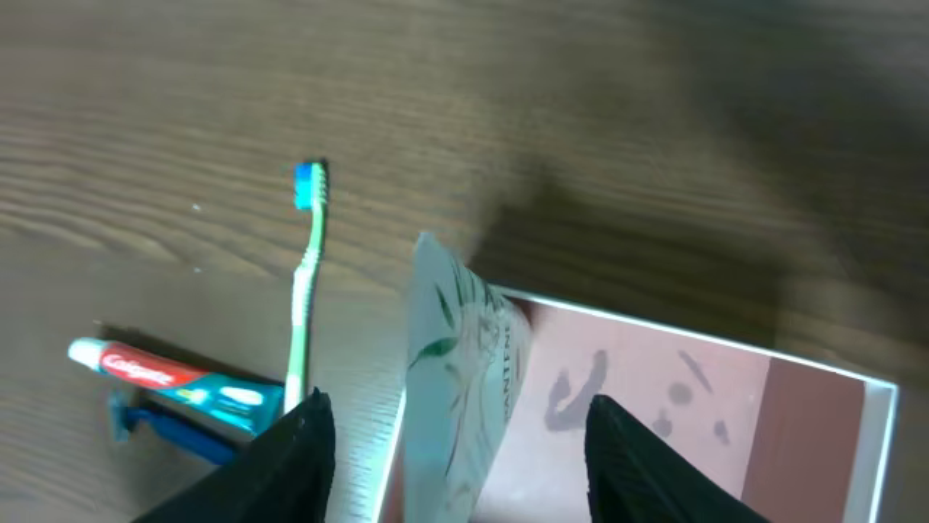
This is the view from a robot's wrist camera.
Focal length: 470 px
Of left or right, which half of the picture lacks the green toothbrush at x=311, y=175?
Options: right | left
right
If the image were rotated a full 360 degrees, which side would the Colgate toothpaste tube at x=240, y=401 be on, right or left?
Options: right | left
left
